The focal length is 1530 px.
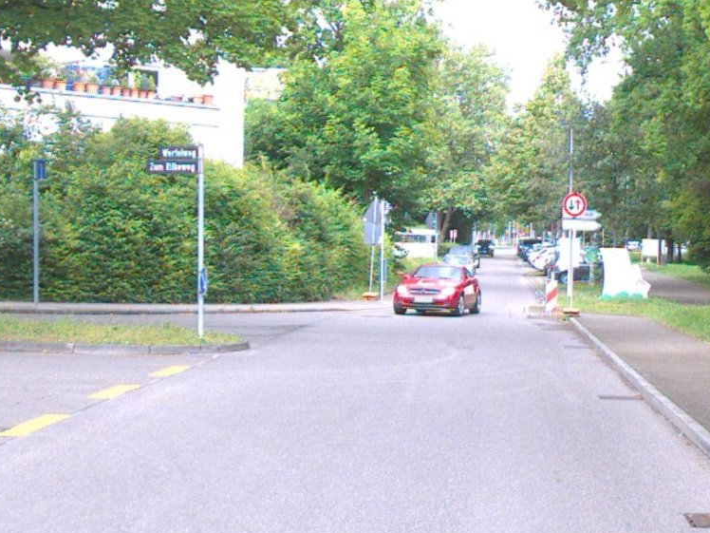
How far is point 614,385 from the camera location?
19.2 m

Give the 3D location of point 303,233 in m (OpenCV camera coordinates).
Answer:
(-1.43, -0.88, 43.38)

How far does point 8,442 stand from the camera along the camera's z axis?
12.8 m

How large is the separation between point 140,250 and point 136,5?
1141 centimetres

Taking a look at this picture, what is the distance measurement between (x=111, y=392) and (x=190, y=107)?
3237 cm

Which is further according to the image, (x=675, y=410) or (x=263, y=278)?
(x=263, y=278)

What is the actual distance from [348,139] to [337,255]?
16.2 meters

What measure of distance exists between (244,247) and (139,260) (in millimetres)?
3547

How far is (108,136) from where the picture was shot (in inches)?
1582

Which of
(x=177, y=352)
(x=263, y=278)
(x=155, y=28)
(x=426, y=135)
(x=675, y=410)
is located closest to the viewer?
(x=675, y=410)

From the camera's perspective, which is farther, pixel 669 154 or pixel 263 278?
pixel 669 154

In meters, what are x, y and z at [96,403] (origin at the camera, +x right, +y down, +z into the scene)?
(-2.59, 1.31, 15.96)

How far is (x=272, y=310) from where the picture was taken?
37.7m

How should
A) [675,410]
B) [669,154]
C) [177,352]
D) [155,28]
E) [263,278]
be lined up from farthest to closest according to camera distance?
[669,154] > [263,278] > [155,28] > [177,352] > [675,410]

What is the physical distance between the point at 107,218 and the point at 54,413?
2146cm

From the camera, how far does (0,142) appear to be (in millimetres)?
37703

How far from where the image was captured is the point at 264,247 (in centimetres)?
4098

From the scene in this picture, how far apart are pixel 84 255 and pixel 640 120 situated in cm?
2731

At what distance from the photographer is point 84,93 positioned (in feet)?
152

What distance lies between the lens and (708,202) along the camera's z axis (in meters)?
71.6

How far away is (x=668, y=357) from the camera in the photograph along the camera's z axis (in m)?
22.7

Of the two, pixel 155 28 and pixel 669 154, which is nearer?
pixel 155 28

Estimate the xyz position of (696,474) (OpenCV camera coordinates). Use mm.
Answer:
(2488, 1453, 11015)
